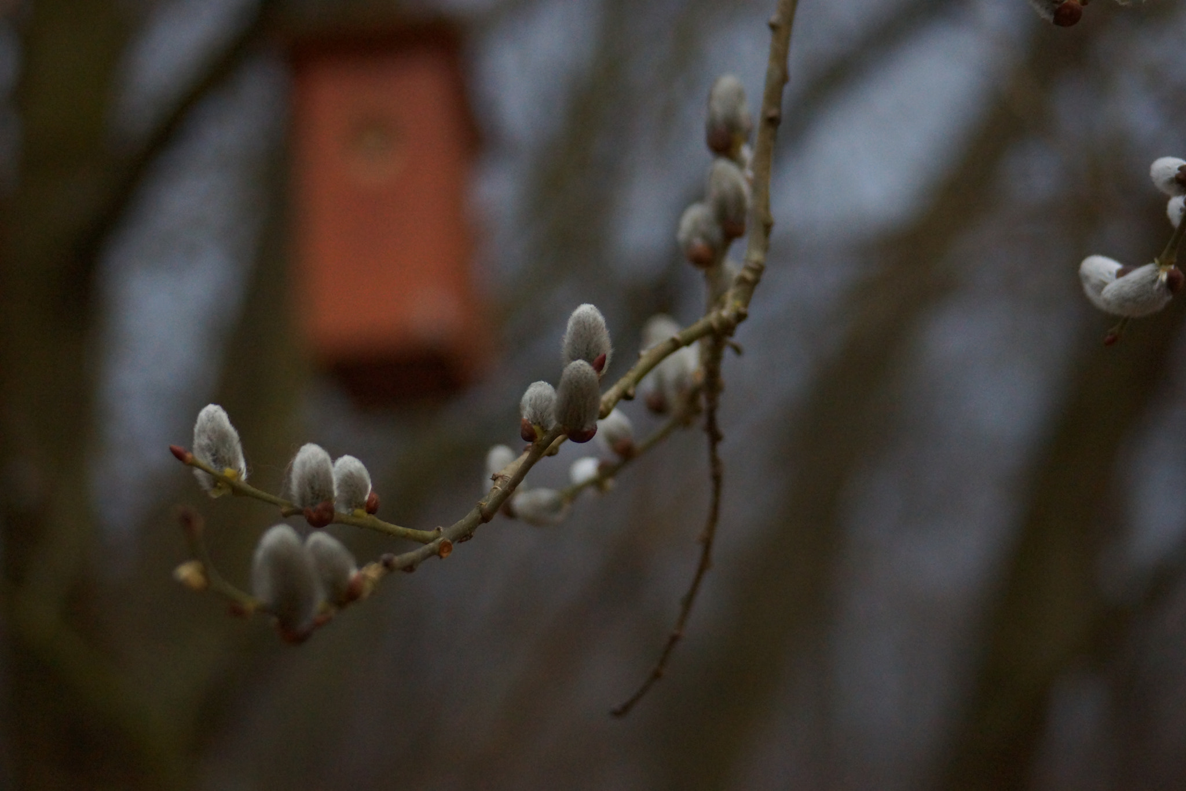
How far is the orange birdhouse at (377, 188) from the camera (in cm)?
250.6
